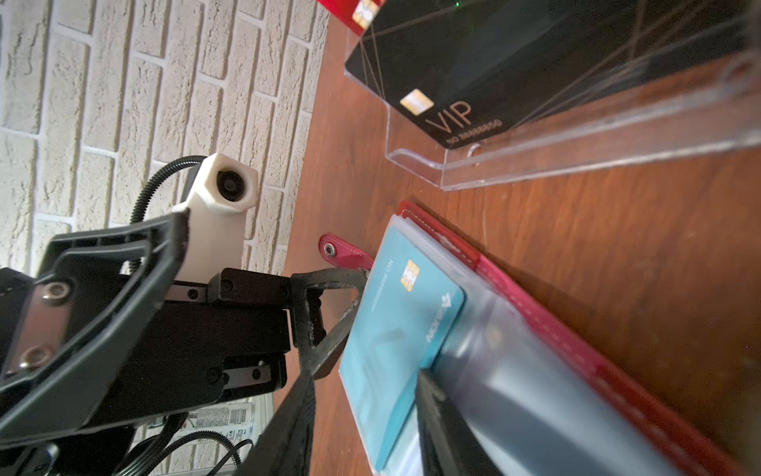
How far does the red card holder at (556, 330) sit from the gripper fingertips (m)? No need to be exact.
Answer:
~0.06 metres
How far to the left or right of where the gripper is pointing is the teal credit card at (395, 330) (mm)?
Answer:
14 millimetres to the right
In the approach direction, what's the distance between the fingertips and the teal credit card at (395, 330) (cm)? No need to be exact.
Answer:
~2 centimetres
